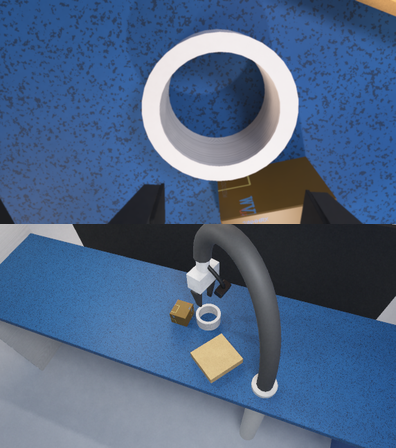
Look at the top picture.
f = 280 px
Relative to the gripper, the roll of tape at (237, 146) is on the right.
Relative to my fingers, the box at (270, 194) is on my right.
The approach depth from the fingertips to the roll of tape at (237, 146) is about four inches.
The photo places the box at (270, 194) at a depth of eight inches.
